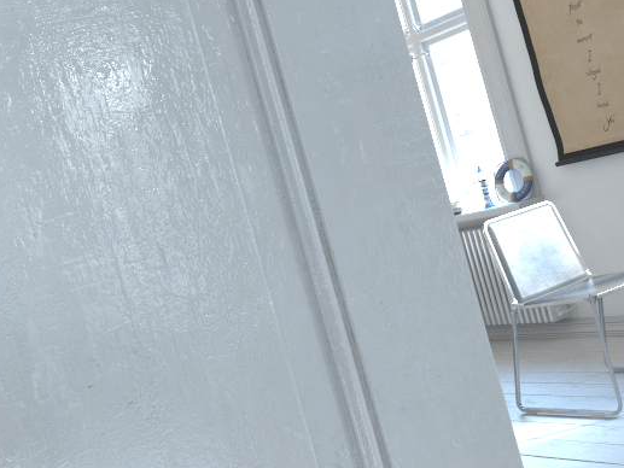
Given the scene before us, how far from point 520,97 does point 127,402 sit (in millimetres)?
5163

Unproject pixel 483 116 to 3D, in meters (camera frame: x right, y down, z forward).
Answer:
(0.95, -0.66, 6.07)

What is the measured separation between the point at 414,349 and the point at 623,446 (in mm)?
3133

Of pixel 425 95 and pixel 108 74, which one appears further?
pixel 425 95

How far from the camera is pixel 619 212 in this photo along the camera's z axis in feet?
17.5

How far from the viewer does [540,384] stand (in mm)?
4894

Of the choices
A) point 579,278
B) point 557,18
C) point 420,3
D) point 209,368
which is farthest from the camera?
point 420,3

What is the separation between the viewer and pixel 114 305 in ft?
2.27

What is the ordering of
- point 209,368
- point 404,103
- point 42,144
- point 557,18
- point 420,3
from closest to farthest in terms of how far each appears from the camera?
point 42,144
point 209,368
point 404,103
point 557,18
point 420,3

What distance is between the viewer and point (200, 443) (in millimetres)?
714

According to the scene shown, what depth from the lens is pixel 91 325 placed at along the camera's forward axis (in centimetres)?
68

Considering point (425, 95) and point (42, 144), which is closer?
point (42, 144)

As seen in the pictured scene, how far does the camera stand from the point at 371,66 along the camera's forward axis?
2.71 ft

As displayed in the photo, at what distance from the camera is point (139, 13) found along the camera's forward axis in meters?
0.72

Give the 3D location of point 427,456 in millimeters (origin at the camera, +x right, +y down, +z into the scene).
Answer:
(86, 167, 816)

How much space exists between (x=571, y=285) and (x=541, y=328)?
1.40 meters

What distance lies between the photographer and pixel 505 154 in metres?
5.81

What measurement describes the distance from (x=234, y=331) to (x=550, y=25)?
15.9 feet

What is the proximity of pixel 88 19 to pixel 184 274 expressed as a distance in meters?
0.18

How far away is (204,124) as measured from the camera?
29.2 inches

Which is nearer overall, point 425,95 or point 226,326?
point 226,326

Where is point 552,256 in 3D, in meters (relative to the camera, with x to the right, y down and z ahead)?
(1.00, 0.09, 4.59)

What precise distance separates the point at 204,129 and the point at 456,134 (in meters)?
5.63
